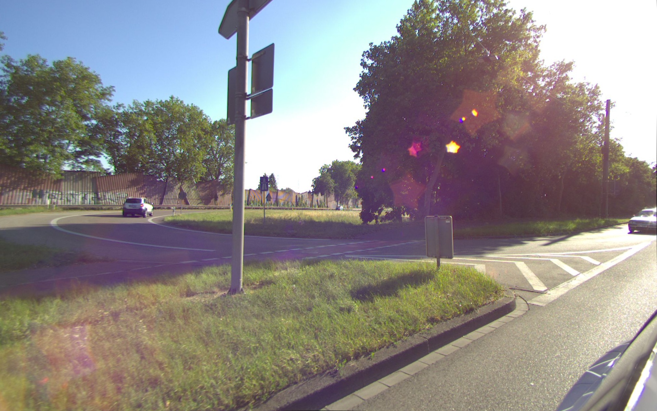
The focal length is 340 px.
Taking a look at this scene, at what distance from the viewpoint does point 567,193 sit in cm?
4137

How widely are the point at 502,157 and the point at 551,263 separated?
22.2 meters

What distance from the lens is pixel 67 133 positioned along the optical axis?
38.7 m

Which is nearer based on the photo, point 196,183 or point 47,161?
point 47,161

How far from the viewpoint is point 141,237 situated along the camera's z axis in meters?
14.1

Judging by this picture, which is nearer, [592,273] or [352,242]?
[592,273]

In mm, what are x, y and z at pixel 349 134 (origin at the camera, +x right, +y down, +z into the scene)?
(1992, -5040, 26665)

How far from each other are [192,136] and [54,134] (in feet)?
64.6

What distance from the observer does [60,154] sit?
41.0 metres

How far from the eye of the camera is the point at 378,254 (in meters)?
10.1

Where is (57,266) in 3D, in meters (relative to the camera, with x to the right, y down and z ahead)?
(-6.18, 1.45, 7.87)

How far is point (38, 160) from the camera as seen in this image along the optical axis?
4143 centimetres

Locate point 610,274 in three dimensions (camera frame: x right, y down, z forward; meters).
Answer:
(6.17, 1.51, 7.31)

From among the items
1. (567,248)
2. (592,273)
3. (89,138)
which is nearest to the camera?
(592,273)

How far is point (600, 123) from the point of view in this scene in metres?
37.7

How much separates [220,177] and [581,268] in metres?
66.1

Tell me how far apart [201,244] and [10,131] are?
38.7 meters

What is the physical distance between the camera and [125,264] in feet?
26.7

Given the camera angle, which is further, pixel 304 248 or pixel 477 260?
pixel 304 248

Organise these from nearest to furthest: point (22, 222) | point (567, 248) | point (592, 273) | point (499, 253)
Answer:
point (592, 273) → point (499, 253) → point (567, 248) → point (22, 222)

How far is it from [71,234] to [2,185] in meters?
29.7

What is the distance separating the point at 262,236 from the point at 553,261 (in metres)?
11.8

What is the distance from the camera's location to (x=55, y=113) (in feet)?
121
